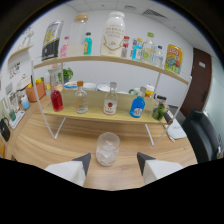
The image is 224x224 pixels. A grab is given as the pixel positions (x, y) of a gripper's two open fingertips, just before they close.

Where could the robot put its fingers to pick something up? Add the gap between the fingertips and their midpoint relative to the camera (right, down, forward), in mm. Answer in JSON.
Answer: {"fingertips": [[94, 143], [122, 149]], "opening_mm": 82, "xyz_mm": [-11, 98, 236]}

